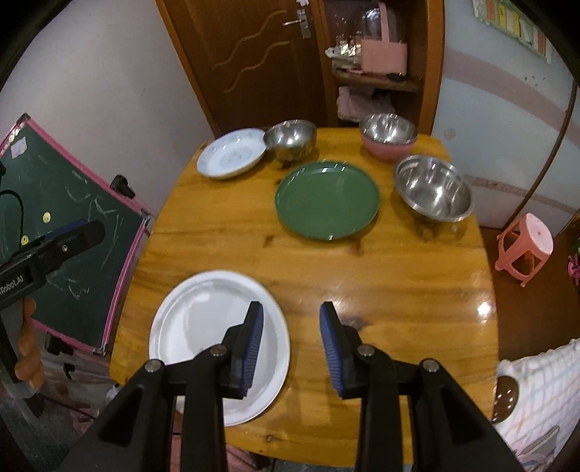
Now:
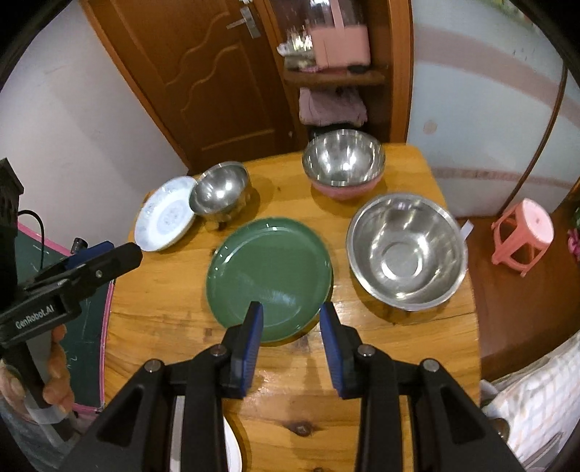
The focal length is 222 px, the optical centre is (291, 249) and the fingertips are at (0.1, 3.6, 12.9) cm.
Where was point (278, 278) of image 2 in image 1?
[336, 199]
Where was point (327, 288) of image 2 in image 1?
[376, 209]
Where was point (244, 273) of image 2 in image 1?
[307, 194]
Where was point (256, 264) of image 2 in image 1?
[319, 190]
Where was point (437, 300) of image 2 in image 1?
[459, 218]
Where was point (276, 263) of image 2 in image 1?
[335, 189]
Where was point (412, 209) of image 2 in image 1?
[436, 168]
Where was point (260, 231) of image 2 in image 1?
[323, 168]
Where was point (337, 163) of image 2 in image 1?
[382, 134]
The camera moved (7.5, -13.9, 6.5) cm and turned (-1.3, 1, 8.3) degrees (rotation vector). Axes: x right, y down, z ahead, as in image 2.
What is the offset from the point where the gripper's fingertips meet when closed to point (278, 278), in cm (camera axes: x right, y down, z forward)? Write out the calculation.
Same point in image 1: (336, 199)
Lens distortion: small
With the camera's turn undone = (336, 199) rotated by (1.3, -1, -8.3) degrees = (324, 188)
Parallax in y = 188 - 278 = -90 px
Pixels from centre = 188 - 249 = -61 px
Depth = (focal length * move down - pixels from centre * move ahead) / parallax = (222 * (-13.9) - (-61) * 6.5) / (-90) = (-3085.8 - (-396.5)) / (-90) = -2689.3 / (-90) = 29.9 cm
Right of the camera = (x - centre x) * depth / focal length = (278 - 291) * 29.9 / 222 = -1.8 cm
Down from the camera = (y - centre y) * depth / focal length = (278 - 249) * 29.9 / 222 = 3.9 cm
Offset = (right, down, depth) - fingertips = (-1.8, 3.9, 29.9) - (0.1, 3.6, 12.9) = (-1.9, 0.3, 17.0) cm
Between the fingers? no
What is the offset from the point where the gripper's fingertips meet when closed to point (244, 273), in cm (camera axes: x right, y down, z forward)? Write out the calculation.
Same point in image 1: (307, 194)
Lens distortion: small
With the camera's turn undone = (307, 194) rotated by (1.3, -1, -8.3) degrees = (295, 187)
Parallax in y = 187 - 273 = -86 px
Pixels from centre = 187 - 249 = -62 px
Depth = (focal length * move down - pixels from centre * move ahead) / parallax = (222 * (-13.9) - (-62) * 6.5) / (-86) = (-3085.8 - (-403)) / (-86) = -2682.8 / (-86) = 31.2 cm
Right of the camera: about -6.8 cm
Down from the camera: about 3.4 cm
Offset = (right, down, depth) - fingertips = (-6.8, 3.4, 31.2) - (0.1, 3.6, 12.9) = (-6.9, -0.2, 18.3) cm
Between the fingers? no
